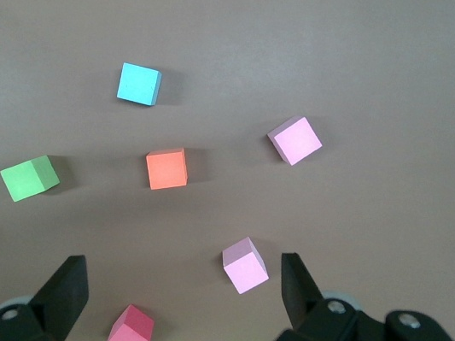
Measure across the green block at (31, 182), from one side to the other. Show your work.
Physical size ~ 5.7 cm
Edge pixels: (24, 162), (36, 194)
Size in pixels = sqrt((36 - 24)**2 + (194 - 162)**2) = 34 px
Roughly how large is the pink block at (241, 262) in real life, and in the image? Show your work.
Physical size ~ 8.2 cm
Edge pixels: (232, 245), (255, 286)
Size in pixels = sqrt((255 - 232)**2 + (286 - 245)**2) = 47 px
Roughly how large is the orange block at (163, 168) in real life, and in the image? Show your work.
Physical size ~ 6.4 cm
Edge pixels: (148, 171), (186, 166)
Size in pixels = sqrt((186 - 148)**2 + (171 - 166)**2) = 38 px
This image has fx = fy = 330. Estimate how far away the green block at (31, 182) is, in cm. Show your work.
Distance = focal length * physical size / size in pixels = 330 * 5.7 / 34 = 55.3 cm
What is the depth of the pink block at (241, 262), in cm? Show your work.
Distance = focal length * physical size / size in pixels = 330 * 8.2 / 47 = 57.6 cm
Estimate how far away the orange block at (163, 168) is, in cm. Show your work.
Distance = focal length * physical size / size in pixels = 330 * 6.4 / 38 = 55.6 cm
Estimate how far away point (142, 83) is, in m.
0.547
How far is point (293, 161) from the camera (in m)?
0.561
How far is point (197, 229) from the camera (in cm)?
63.6
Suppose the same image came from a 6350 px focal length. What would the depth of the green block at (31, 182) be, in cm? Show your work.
Distance = focal length * physical size / size in pixels = 6350 * 5.7 / 34 = 1064.6 cm
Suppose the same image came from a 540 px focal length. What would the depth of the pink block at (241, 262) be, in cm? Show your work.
Distance = focal length * physical size / size in pixels = 540 * 8.2 / 47 = 94.2 cm
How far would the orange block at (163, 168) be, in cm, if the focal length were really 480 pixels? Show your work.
Distance = focal length * physical size / size in pixels = 480 * 6.4 / 38 = 80.8 cm
